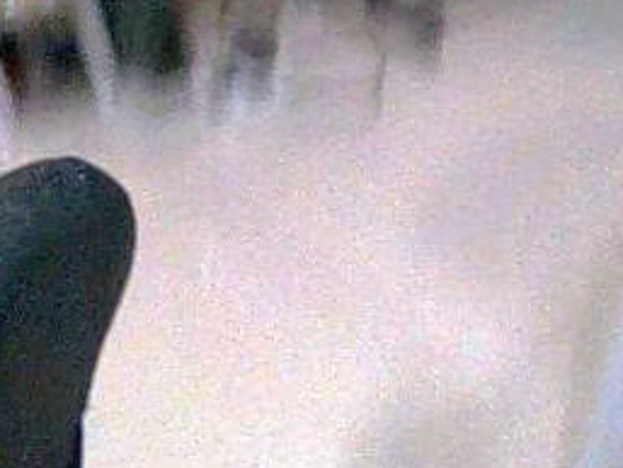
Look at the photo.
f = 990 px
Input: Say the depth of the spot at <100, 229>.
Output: 3.5 inches
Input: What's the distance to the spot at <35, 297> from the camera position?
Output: 3.0 inches
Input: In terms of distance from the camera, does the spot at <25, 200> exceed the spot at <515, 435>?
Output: no
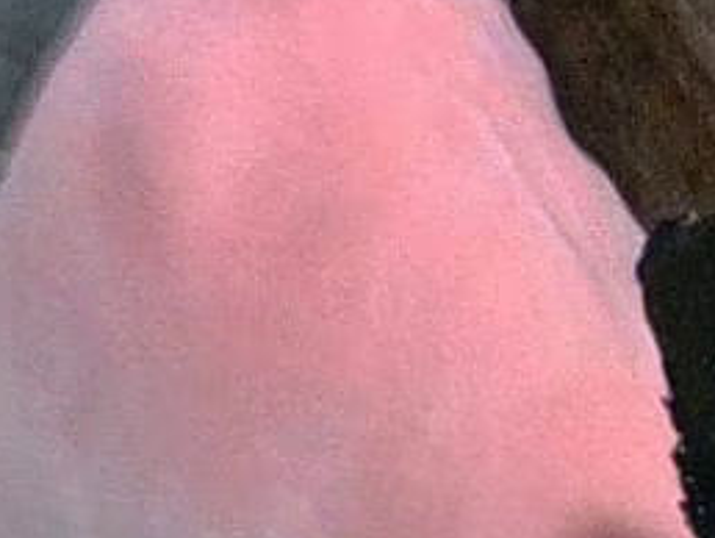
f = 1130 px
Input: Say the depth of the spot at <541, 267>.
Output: 7.7 inches
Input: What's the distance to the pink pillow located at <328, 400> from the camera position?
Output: 7.5 inches
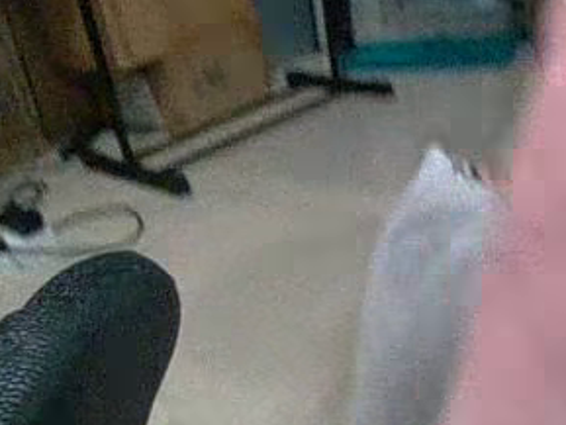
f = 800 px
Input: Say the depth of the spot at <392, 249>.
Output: 24.0 inches
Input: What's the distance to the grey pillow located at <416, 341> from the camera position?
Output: 21.5 inches
